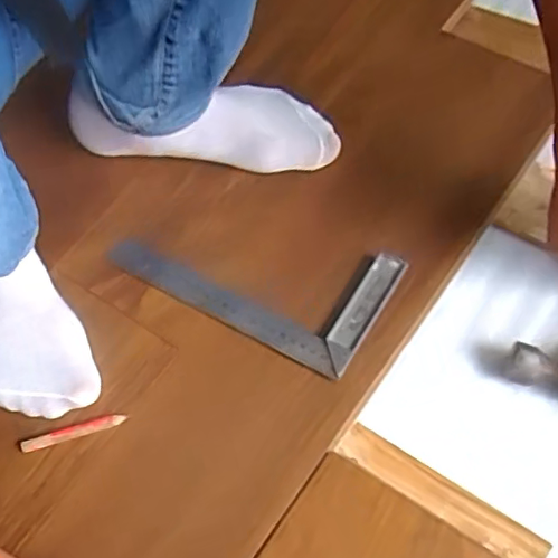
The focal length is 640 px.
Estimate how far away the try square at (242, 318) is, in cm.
58.5
